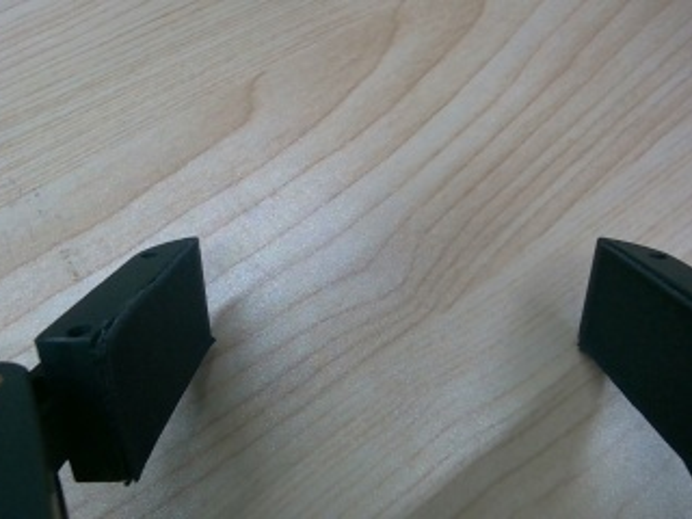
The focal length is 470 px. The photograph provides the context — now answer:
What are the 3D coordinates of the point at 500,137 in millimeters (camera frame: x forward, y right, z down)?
(123, 41, -32)

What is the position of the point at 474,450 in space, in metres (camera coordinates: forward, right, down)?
(0.090, 0.025, 0.037)

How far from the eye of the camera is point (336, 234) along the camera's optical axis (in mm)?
112

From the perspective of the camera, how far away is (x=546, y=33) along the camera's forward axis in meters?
0.140

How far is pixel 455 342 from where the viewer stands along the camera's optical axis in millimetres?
100

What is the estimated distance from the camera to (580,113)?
126 mm

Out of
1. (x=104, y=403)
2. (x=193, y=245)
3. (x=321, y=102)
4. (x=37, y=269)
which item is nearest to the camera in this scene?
(x=104, y=403)

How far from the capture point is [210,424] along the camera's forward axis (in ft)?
0.307

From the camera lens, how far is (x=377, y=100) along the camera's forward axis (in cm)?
13.0

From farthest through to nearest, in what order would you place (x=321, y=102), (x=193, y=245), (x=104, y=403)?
(x=321, y=102) > (x=193, y=245) > (x=104, y=403)

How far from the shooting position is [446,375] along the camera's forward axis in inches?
3.81

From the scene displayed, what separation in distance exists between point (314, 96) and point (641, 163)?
88 mm

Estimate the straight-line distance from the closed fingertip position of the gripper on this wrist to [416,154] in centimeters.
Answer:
3.6

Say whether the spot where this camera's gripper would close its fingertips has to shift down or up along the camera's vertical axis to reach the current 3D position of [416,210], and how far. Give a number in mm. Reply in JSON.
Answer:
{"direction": "up", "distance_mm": 19}

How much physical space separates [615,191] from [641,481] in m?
0.067

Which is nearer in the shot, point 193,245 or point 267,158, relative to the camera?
point 193,245

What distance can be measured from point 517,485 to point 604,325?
34 mm

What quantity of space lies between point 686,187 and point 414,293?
7.6 centimetres

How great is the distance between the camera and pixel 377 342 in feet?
0.328

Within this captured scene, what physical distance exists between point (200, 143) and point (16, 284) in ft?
0.177

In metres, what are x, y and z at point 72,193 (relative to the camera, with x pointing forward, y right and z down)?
(0.118, -0.068, -0.017)

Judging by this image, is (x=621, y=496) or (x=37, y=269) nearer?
(x=621, y=496)

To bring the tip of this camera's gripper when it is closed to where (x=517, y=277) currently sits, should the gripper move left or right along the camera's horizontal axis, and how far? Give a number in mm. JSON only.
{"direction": "right", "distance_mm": 27}

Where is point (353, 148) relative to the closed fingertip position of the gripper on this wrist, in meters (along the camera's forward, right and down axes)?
(0.009, -0.010, -0.037)

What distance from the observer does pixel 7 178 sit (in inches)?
4.76

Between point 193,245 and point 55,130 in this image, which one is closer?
point 193,245

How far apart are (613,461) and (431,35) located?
12.1cm
